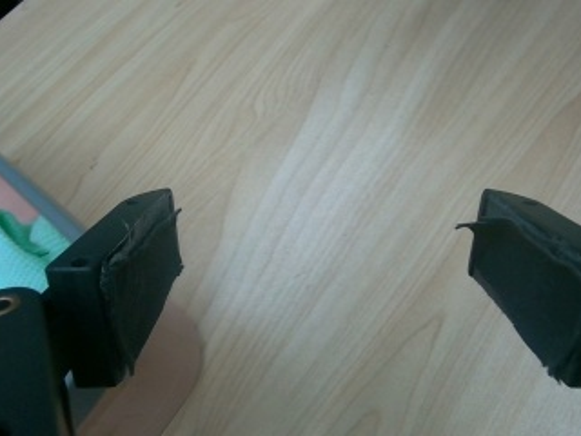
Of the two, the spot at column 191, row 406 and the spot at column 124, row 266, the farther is the spot at column 191, row 406.
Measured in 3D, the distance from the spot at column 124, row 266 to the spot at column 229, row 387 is 12.4 cm.
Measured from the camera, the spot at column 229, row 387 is 18.0 cm away.
